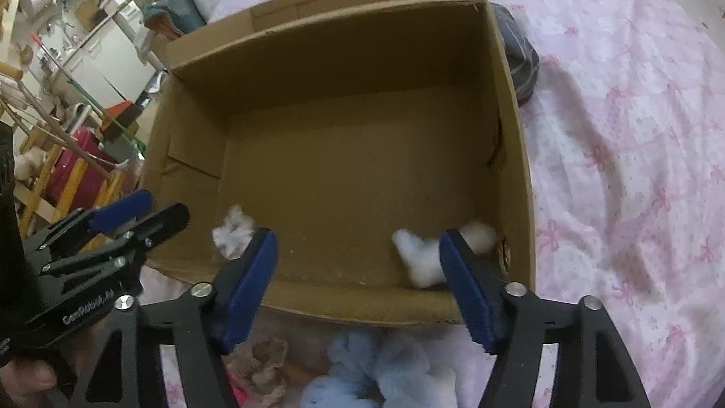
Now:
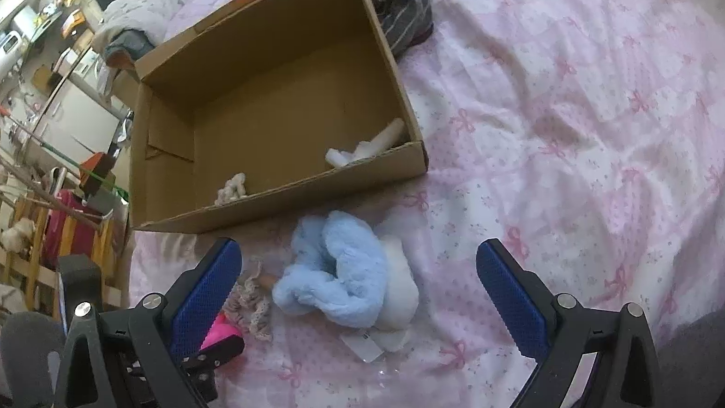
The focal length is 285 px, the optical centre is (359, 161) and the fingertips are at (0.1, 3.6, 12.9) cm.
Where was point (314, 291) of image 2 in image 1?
out of view
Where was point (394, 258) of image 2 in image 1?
[446, 402]
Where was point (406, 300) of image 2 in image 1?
out of view
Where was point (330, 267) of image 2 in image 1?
[373, 393]
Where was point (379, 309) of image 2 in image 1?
out of view
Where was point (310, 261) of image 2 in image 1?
[349, 379]
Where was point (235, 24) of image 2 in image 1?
[309, 33]
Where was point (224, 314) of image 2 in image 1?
[231, 377]
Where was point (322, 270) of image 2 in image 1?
[364, 396]
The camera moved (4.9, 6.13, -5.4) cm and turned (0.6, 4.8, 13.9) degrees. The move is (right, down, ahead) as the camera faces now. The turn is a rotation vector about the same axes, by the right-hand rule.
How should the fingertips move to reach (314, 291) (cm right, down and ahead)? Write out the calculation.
Same point in image 1: out of view, so can't triangulate
Depth ≈ 15.6 cm
Right of the camera ≈ -2.7 cm
Down from the camera ≈ 7.8 cm
Offset = (right, down, depth) - fingertips = (-2.7, 7.8, 15.6) - (0.1, 3.6, 12.9) = (-2.8, 4.2, 2.7) cm
Between the fingers? no
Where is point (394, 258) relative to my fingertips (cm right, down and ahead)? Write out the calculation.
Same point in image 1: (446, 402)
Lens distortion: too large to triangulate
Depth ≈ 16.6 cm
Right of the camera ≈ 2.1 cm
Down from the camera ≈ 5.9 cm
Offset = (right, down, depth) - fingertips = (2.1, 5.9, 16.6) - (0.1, 3.6, 12.9) = (2.0, 2.3, 3.7) cm
Between the fingers? no
